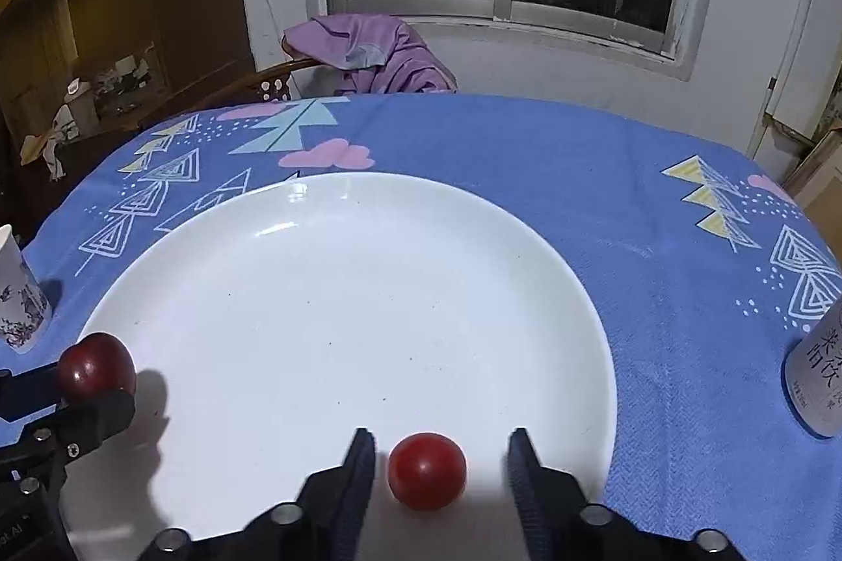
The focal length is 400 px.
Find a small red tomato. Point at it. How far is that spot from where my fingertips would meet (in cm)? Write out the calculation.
Where the fingertips would meet: pixel (446, 448), depth ≈ 12.9 cm
Small red tomato: pixel (426, 470), depth ≈ 12.7 cm
Ahead = object depth - fingertip depth = 12.7 - 12.9 = -0.2 cm
Right of the fingertips ≈ -0.7 cm
Down from the fingertips ≈ 0.7 cm
Distance = √(ahead² + right² + down²) = √((-0.2)² + (-0.7)² + 0.7²) = 1.0 cm
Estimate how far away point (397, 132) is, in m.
0.324
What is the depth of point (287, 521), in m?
0.070
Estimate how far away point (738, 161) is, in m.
0.337
